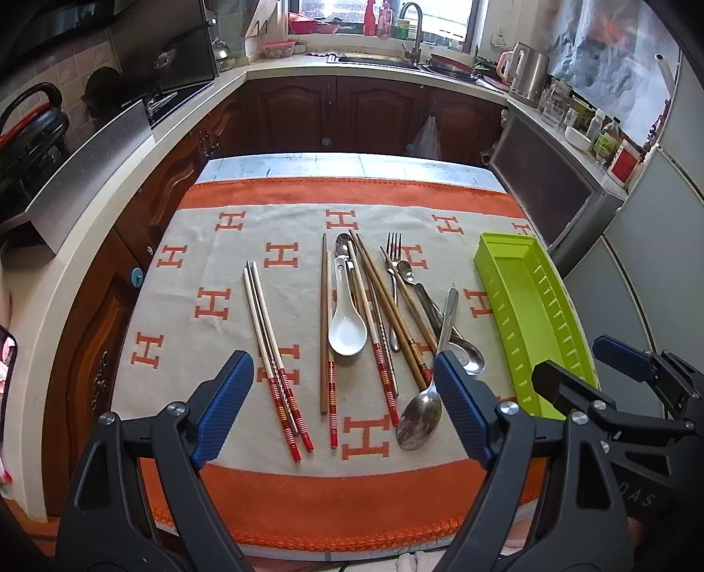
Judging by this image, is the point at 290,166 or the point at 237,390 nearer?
the point at 237,390

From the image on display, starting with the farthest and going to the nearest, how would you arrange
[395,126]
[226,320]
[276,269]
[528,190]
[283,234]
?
1. [395,126]
2. [528,190]
3. [283,234]
4. [276,269]
5. [226,320]

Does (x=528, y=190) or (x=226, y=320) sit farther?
(x=528, y=190)

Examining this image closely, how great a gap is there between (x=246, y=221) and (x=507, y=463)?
1.380ft

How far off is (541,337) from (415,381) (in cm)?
20.4

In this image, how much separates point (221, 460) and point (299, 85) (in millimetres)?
1104

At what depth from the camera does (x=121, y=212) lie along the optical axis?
317 mm

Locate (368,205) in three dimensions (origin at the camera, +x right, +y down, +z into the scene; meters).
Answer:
(0.038, -0.116, 0.431)

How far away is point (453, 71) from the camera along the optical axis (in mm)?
909

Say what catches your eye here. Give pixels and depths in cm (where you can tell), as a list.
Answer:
- sink (386, 59): 104.7 cm
- grey cabinet (555, 184): 66.4 cm
- stove counter (87, 176)
- fork (395, 258): 36.4 cm
- white ceramic spoon (347, 330): 29.3 cm
- empty green tray (528, 308): 32.7 cm

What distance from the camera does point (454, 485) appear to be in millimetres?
197

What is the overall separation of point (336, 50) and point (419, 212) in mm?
1295

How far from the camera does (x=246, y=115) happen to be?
89.6 centimetres

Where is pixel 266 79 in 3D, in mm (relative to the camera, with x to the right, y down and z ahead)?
(-298, -745, 794)

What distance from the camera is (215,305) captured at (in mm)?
306

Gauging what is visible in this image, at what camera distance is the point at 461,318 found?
316 millimetres

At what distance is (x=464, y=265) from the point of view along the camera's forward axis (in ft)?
1.21

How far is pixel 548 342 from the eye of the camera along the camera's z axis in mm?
295
